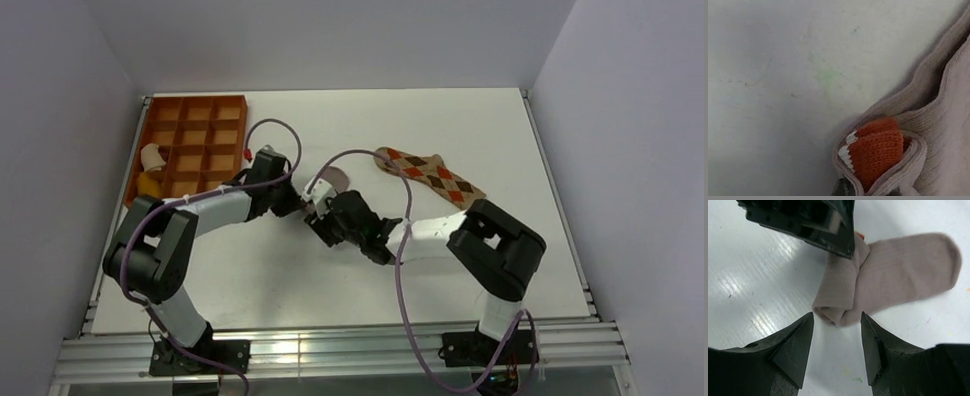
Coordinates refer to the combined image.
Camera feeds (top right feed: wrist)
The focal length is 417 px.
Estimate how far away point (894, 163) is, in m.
0.143
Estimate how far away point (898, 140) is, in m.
0.144
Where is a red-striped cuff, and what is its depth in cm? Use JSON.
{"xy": [876, 148], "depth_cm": 14.2}
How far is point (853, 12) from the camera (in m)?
0.143
